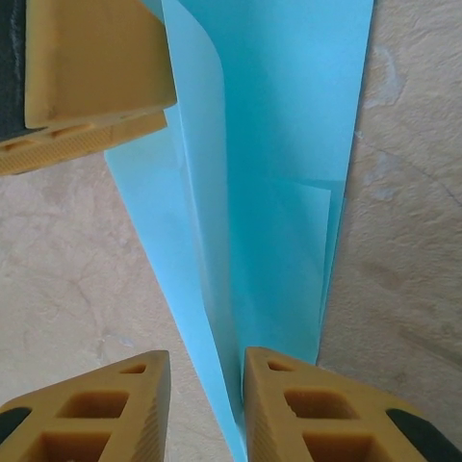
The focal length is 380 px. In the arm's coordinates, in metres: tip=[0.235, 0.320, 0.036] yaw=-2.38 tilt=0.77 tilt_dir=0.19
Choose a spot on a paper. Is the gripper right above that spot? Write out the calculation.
Paper: at (253, 288)
Where the gripper would land: (221, 358)
Error right in the picture ~ -0.002 m
Error up in the picture ~ 0.015 m
Picture right, in the arm's axes = (cos(yaw), sin(yaw)) = (cos(-2.38), sin(-2.38)) = (-0.724, -0.690)
Picture up, in the arm's axes = (-sin(yaw), cos(yaw)) = (0.690, -0.724)
Move = error right * picture right + error up * picture up = -0.002 * (-0.724, -0.690) + 0.015 * (0.690, -0.724) = (0.012, -0.009) m
New position = tip + move = (0.235, 0.320) + (0.012, -0.009) = (0.247, 0.311) m
Distance to move = sqrt(0.012**2 + (-0.009)**2) = 0.015 m
Lined up (within 0.02 m)? 0.015 < 0.02, so yes
